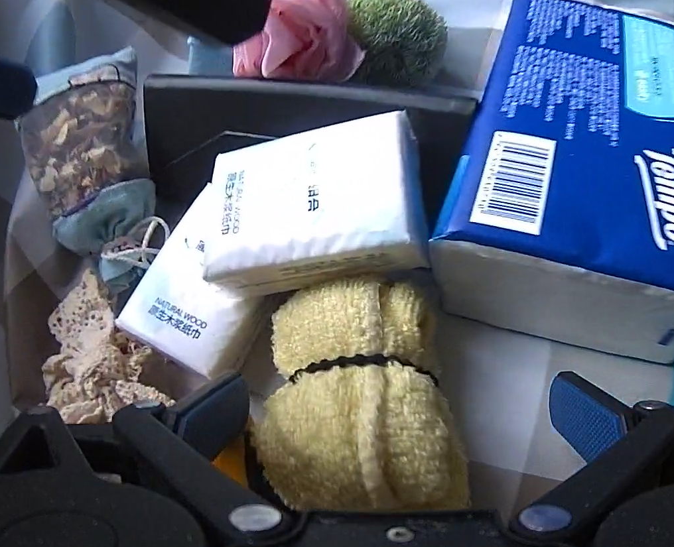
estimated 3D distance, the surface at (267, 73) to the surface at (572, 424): 17.3 cm
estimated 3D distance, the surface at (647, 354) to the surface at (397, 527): 14.8 cm
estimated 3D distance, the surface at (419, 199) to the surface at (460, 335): 6.0 cm
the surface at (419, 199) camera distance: 15.7 cm
